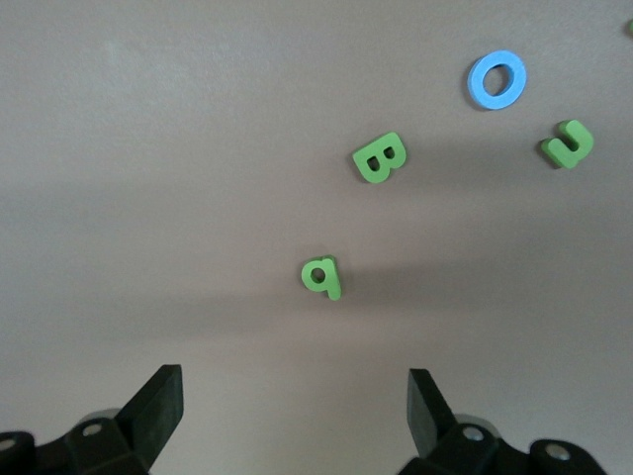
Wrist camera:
how far away is the spot at column 301, row 208 from the camera in this shot
Answer in a sentence. Answer: It's 264 millimetres away.
how far away is the spot at column 366, row 255 from the camera in this shot
Answer in a sentence. Answer: It's 273 millimetres away.
how far away is the spot at column 616, row 108 from the camera in this shot
Answer in a sentence. Answer: It's 240 millimetres away.
how far away is the spot at column 22, row 407 from the camera in this shot
Answer in a sentence. Answer: It's 321 millimetres away.
how far away is the spot at column 349, row 234 from the camera in this shot
Answer in a sentence. Answer: It's 268 millimetres away.
